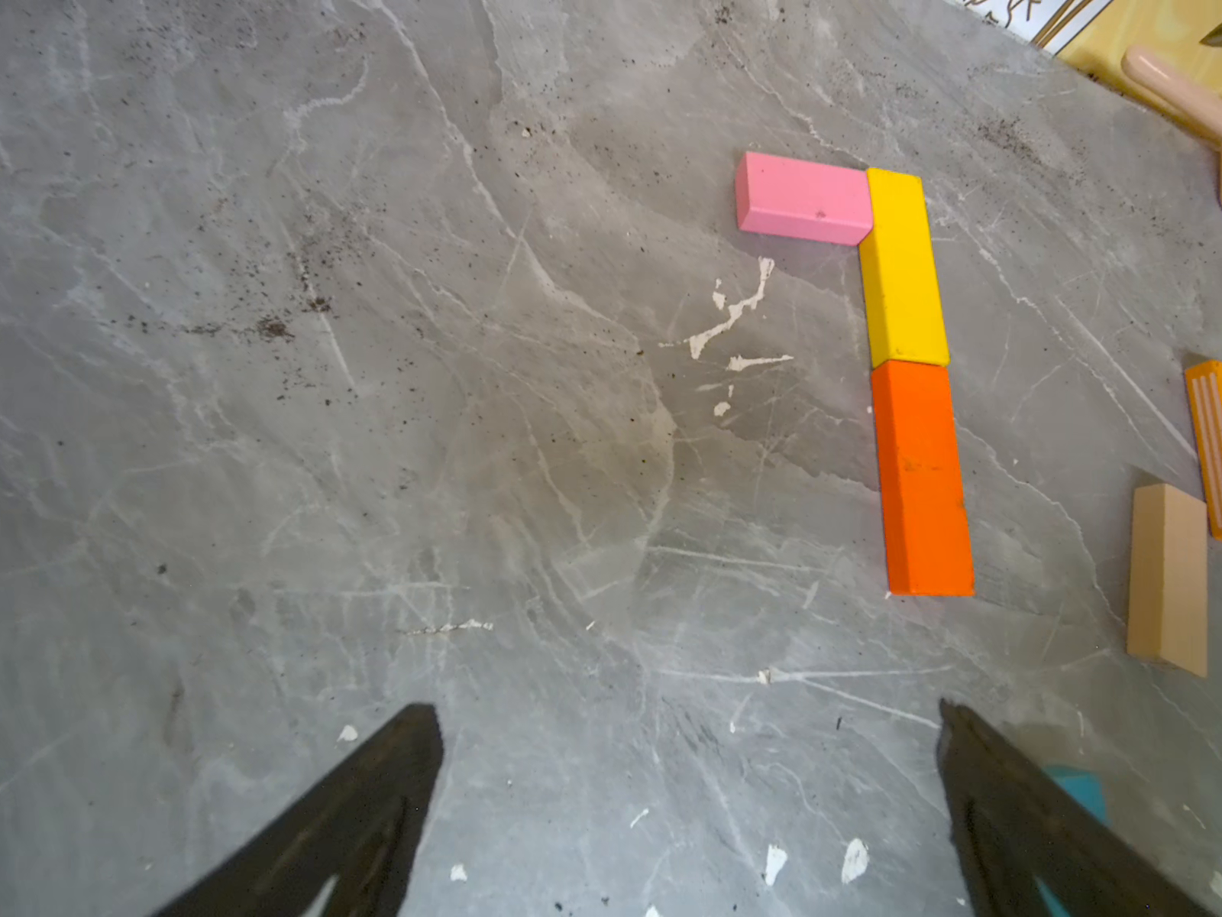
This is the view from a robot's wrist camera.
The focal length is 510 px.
Query: The orange bar located at column 926, row 526 — how wide is it in reality (cm)?
Result: 3.3 cm
Query: Roughly how long would you say the tan block located at column 1171, row 517 is (cm)?
Result: 7.5 cm
Query: Longest dimension, the orange bar located at column 926, row 526 vs the pink bar located at column 799, row 199: which is greater?
Result: The orange bar
Query: Before I go further, how long is the yellow bar located at column 896, row 253 (cm)?
Result: 9.0 cm
Query: Any idea how wide the yellow bar located at column 896, row 253 is (cm)?
Result: 3.3 cm
